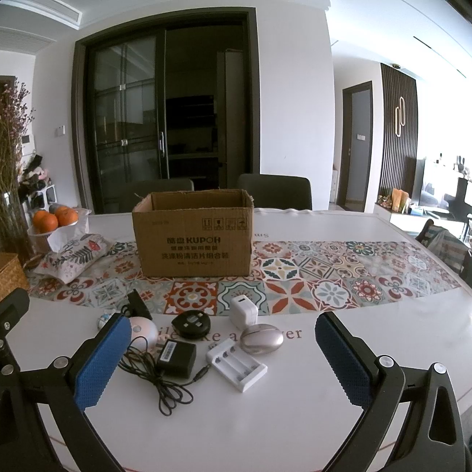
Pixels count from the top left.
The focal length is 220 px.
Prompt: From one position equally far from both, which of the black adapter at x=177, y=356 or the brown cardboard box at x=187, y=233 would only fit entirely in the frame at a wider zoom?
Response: The brown cardboard box

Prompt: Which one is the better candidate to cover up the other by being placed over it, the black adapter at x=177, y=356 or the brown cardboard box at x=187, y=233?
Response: The brown cardboard box

